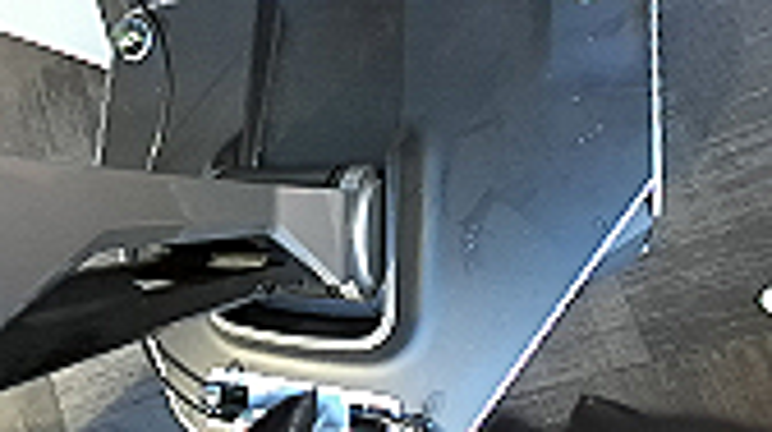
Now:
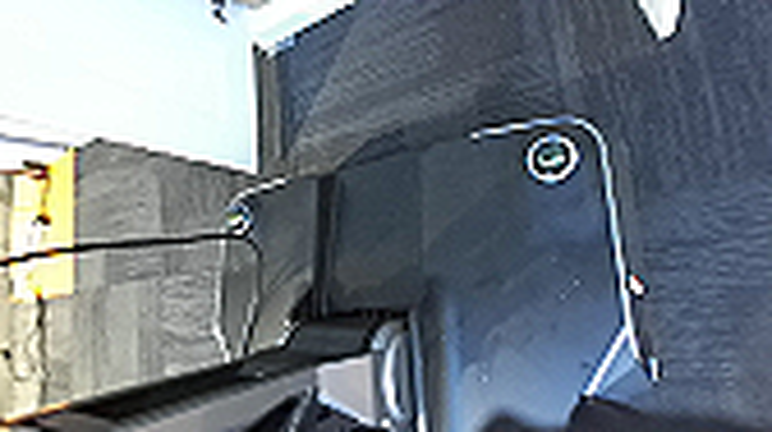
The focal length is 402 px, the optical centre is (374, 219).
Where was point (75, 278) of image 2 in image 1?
out of view
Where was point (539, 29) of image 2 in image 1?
out of view
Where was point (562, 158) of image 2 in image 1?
out of view
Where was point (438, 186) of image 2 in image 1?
[405, 28]
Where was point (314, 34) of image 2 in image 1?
out of view
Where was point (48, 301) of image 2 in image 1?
out of view
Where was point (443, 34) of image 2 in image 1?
out of view
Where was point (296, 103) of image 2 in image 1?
out of view
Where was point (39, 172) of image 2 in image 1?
out of view
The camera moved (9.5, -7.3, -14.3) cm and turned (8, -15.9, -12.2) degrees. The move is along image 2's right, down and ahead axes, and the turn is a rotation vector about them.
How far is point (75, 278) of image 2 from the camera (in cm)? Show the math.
Same point in image 1: out of view, so can't triangulate
Estimated depth ≈ 157.4 cm
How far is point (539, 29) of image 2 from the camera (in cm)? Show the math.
Same point in image 1: out of view, so can't triangulate
Estimated depth ≈ 77.1 cm
